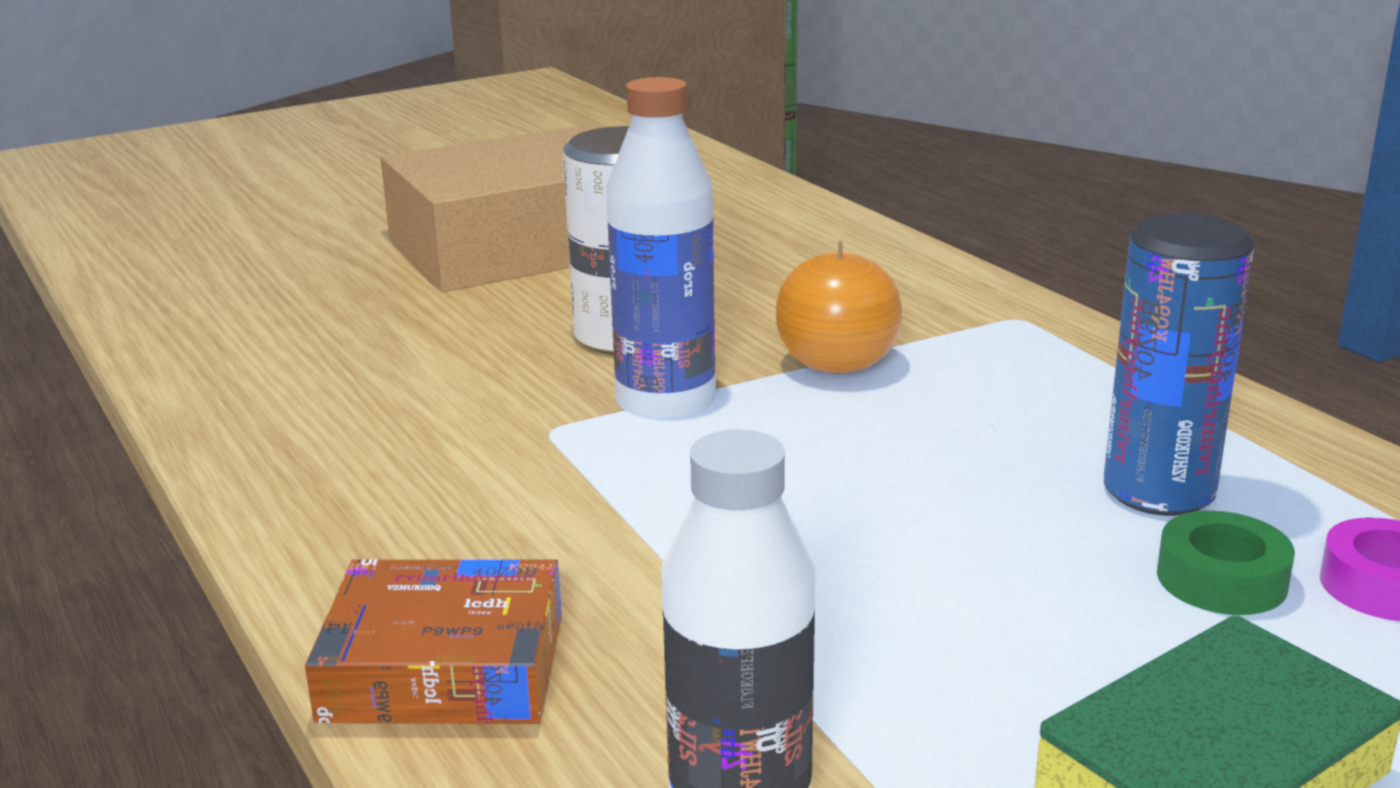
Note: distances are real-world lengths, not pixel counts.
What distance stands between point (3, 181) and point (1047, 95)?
2979 mm

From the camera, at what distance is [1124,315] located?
0.691 meters

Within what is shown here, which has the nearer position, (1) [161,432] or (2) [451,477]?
(2) [451,477]

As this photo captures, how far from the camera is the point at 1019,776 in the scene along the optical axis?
1.798 feet

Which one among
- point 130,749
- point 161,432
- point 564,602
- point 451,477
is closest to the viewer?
point 564,602

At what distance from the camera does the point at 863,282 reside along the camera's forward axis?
827mm

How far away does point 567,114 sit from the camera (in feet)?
4.513

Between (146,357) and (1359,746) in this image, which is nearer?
(1359,746)

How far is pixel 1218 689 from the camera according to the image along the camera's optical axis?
21.32 inches

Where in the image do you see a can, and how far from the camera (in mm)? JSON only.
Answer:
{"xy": [1176, 361], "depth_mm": 675}

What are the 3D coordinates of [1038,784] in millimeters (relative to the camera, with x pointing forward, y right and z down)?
(535, 120, 138)

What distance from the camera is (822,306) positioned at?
2.703 ft

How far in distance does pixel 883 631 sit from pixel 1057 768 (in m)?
0.121

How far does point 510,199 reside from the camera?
0.983 metres

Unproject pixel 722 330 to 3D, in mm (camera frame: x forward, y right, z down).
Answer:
(922, 14, -39)

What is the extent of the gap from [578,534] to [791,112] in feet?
9.289

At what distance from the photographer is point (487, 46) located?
6.304 feet

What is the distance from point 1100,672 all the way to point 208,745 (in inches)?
53.68
